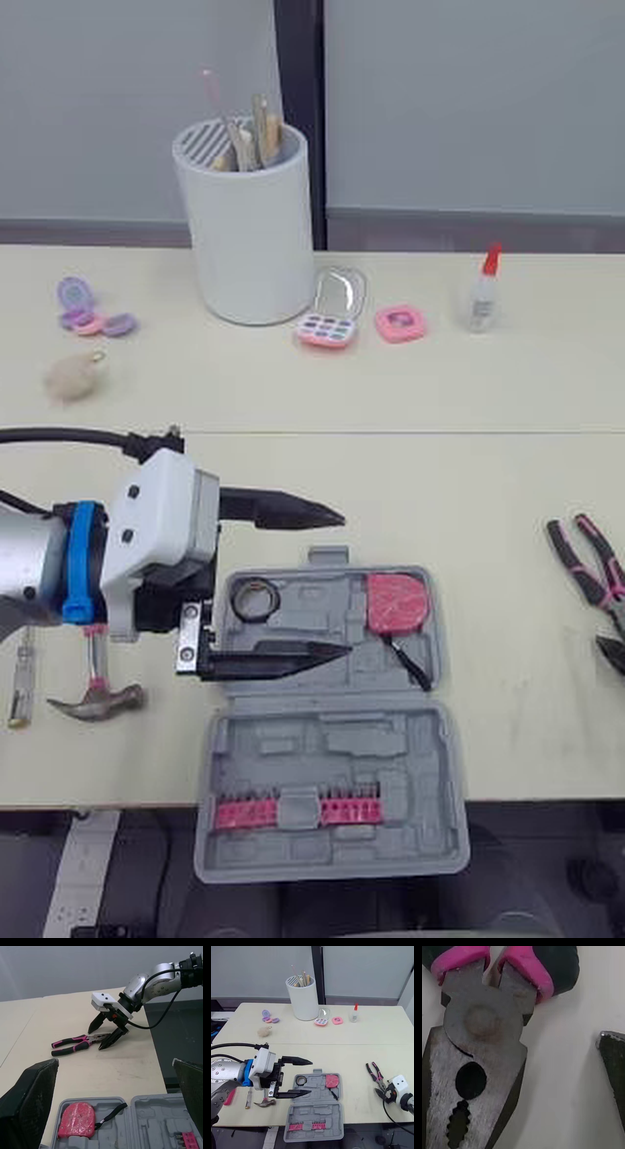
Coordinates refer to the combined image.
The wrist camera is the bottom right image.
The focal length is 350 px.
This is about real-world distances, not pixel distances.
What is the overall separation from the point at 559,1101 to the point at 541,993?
3.1 cm

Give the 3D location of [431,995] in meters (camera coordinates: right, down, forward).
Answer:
(-0.028, -0.016, 0.103)

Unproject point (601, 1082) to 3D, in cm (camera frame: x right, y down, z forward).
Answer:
(2.2, 1.0, 10.6)

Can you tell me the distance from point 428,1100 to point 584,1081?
48 millimetres

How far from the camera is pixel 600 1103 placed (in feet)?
0.34

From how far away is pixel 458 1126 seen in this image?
7.8cm

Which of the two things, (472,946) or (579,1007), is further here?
(579,1007)

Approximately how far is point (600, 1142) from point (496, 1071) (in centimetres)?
3.7

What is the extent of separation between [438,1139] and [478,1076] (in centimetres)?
1.8

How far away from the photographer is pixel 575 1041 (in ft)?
0.36

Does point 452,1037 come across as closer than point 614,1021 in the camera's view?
Yes

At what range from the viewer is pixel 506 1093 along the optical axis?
8.4 cm

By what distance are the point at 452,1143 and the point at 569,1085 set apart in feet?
0.13

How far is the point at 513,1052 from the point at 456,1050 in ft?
0.05

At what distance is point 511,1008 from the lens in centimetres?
9.1

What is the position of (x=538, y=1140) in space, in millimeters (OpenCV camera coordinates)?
(4, 24, 96)

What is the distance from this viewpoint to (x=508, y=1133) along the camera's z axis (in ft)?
0.31

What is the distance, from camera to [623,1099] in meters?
0.10

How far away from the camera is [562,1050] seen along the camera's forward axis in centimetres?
10.7

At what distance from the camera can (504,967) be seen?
0.316ft
